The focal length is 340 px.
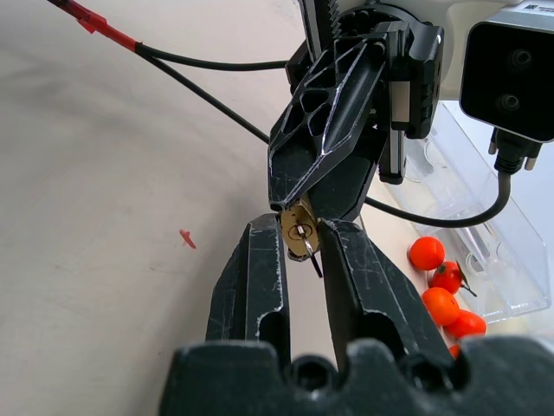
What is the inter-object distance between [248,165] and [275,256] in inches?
9.39

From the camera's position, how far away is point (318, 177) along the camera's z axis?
0.11 meters

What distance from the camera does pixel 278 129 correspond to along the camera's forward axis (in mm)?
116

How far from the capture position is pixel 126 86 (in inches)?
10.18

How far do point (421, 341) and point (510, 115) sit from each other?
121mm

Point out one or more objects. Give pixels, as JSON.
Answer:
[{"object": "key", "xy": [314, 262]}]

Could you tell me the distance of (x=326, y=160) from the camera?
105 millimetres

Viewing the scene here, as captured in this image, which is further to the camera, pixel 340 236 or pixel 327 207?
pixel 327 207

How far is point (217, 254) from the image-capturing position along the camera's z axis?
0.24 metres

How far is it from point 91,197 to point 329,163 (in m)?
0.15

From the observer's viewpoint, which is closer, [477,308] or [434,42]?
[434,42]

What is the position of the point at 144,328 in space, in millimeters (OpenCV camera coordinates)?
(-69, 65, 182)

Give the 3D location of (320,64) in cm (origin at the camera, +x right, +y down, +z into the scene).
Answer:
(1.8, -5.5, 13.2)

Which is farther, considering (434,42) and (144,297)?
(144,297)

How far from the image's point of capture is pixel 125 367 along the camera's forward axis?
0.17 meters

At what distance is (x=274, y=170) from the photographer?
0.350ft

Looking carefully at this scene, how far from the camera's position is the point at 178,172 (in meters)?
0.25

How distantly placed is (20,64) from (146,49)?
0.08 meters
